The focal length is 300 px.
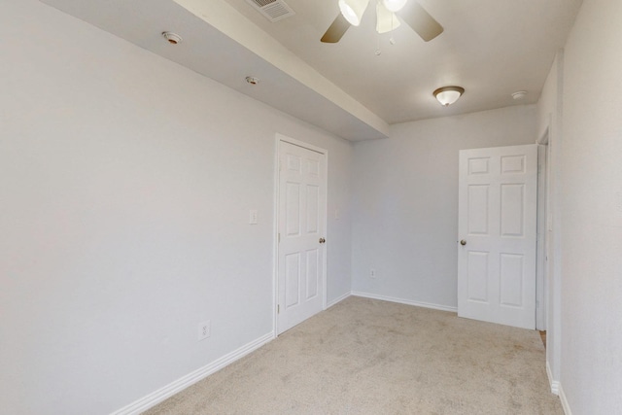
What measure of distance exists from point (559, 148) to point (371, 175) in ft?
7.86

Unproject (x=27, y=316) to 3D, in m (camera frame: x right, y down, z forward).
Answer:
(-1.38, 0.53, 1.47)

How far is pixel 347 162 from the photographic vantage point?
4.42 meters

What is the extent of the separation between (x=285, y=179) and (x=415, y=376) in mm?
2106

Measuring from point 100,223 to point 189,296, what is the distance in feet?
2.65

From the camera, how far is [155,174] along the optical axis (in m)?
2.01

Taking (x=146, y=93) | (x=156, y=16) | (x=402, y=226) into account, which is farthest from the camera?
(x=402, y=226)

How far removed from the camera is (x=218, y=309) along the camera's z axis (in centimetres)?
244

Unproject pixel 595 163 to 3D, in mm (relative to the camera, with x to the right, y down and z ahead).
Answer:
(1362, -210, 1450)

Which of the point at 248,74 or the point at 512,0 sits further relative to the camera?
the point at 248,74

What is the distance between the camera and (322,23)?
1971mm

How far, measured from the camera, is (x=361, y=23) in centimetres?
198

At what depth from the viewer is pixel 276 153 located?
3.05 meters

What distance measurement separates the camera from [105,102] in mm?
1753

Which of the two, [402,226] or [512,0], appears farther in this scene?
[402,226]

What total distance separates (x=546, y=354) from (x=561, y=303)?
0.66m

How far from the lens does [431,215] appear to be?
3.95 meters

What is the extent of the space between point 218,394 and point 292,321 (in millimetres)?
1246

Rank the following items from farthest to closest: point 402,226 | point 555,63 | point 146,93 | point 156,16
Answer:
point 402,226 → point 555,63 → point 146,93 → point 156,16

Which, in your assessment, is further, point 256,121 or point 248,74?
point 256,121

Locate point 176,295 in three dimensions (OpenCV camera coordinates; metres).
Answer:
(-0.95, 0.62, 2.13)

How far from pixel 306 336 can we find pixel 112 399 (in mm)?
1694

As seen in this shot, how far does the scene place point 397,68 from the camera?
2584 millimetres
